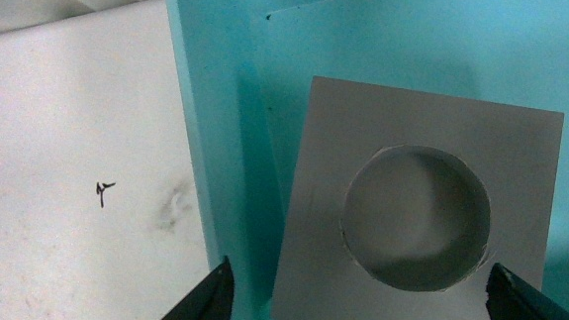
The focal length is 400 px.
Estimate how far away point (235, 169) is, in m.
0.15
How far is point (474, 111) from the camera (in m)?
0.13
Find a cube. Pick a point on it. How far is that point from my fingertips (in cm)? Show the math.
Where the fingertips would meet: at (350, 267), depth ~ 10.2 cm
Cube: at (327, 169), depth ~ 13.7 cm
Forward = object depth - fingertip depth = 13.7 - 10.2 = 3.5 cm
Right of the fingertips ~ -0.5 cm
Down from the fingertips ~ -2.6 cm
Straight-line distance = sqrt(forward**2 + right**2 + down**2) = sqrt(3.5**2 + (-0.5)**2 + (-2.6)**2) = 4.4 cm
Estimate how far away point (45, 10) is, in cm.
23.1
